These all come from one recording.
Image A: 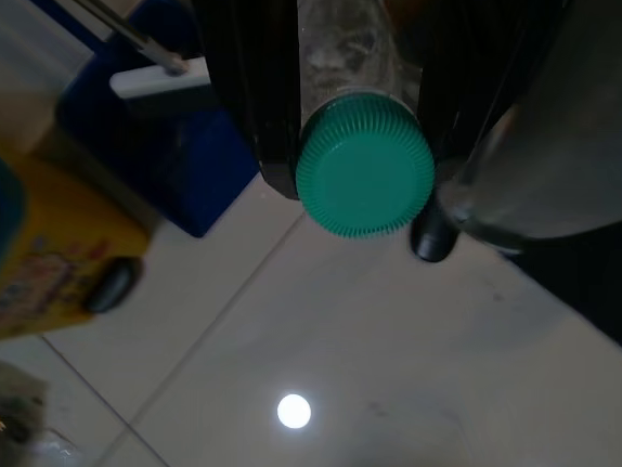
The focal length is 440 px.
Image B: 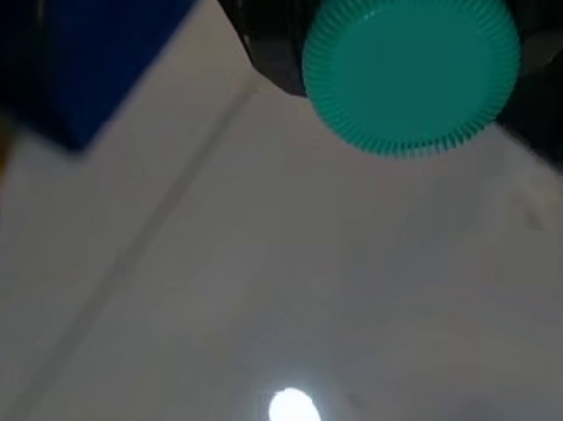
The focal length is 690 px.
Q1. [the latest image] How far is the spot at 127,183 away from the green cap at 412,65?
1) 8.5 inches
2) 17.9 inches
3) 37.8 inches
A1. 2

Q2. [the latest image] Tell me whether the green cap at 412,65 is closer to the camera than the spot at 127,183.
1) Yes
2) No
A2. 1

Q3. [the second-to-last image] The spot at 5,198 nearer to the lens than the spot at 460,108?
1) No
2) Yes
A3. 1

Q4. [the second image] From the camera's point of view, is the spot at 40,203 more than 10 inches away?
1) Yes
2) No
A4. 1

